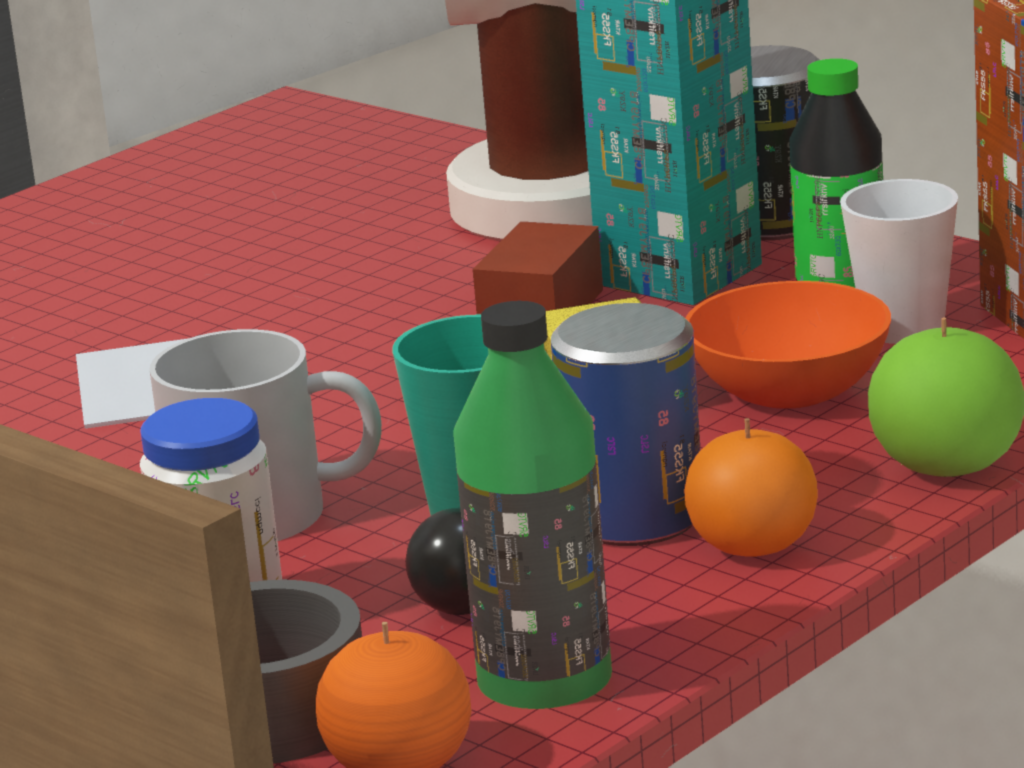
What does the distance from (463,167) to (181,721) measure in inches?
34.77

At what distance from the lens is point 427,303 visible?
197.8 centimetres

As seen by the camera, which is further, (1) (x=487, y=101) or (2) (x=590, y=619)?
(1) (x=487, y=101)

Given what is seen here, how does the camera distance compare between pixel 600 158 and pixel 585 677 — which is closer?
pixel 585 677

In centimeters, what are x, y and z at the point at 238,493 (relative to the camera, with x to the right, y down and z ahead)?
(-13.5, 5.4, 155.3)

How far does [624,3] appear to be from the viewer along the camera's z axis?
6.186 feet

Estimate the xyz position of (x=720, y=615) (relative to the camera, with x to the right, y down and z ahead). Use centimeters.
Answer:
(10.4, 11.5, 156.9)

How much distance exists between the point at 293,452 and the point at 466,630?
0.162 metres

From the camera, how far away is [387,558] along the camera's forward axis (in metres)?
1.656

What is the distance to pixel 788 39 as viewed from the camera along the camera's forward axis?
4555 millimetres

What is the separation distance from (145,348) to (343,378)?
292mm

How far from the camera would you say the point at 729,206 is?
195.0cm

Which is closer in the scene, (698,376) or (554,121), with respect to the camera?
(698,376)

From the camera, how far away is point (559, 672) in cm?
149.1

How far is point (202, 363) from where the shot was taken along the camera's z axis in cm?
172.1

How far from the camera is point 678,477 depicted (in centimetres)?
163.6

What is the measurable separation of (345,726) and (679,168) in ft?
1.945
